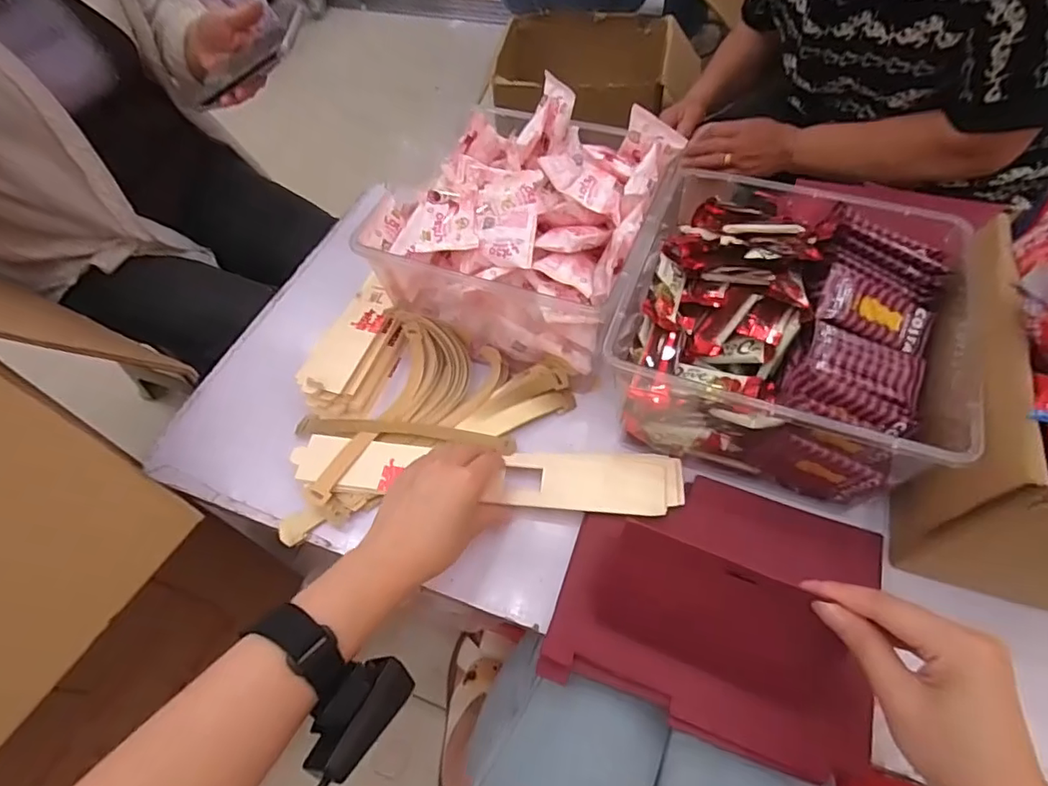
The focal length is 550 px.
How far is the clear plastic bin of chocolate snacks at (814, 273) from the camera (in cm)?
49.0
